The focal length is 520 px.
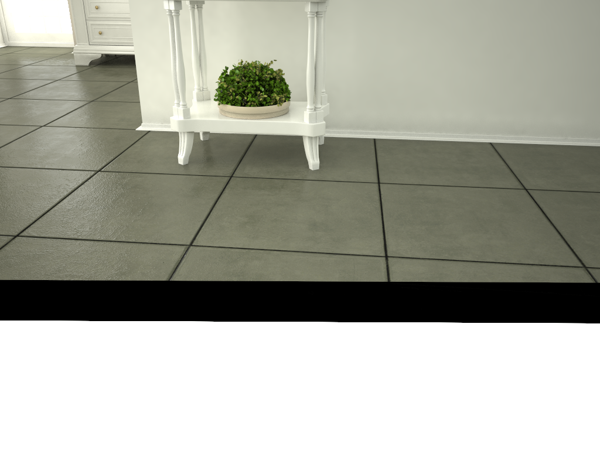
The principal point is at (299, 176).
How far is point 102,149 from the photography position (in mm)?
2507

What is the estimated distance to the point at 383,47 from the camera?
2534mm

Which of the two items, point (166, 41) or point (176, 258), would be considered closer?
point (176, 258)

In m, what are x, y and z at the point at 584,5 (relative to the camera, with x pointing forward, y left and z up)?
(2.37, -1.31, 0.78)

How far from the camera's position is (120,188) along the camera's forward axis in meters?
2.06

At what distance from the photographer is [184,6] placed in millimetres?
2558

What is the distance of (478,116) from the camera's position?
2614 mm

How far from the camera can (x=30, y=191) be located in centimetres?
203

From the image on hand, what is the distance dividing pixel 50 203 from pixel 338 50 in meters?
1.48

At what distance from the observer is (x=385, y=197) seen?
6.54 ft

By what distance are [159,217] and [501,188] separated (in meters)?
1.34

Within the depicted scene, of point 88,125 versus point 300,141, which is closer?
point 300,141

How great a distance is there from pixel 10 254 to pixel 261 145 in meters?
1.26

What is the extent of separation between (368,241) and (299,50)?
4.11 ft

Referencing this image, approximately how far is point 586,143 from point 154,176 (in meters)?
2.10

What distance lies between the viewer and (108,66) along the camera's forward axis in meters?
4.58

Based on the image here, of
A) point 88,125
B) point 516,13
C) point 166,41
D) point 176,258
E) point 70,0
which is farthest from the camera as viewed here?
point 70,0

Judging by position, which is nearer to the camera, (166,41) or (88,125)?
(166,41)

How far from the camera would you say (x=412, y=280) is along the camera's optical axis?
1462 millimetres

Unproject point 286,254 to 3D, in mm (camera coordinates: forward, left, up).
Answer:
(1593, 41, -242)

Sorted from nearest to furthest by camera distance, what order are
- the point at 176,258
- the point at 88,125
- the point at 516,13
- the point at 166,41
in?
the point at 176,258 < the point at 516,13 < the point at 166,41 < the point at 88,125

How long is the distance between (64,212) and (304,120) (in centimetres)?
100

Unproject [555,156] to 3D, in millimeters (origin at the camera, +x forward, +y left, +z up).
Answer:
(2439, -1203, 94)
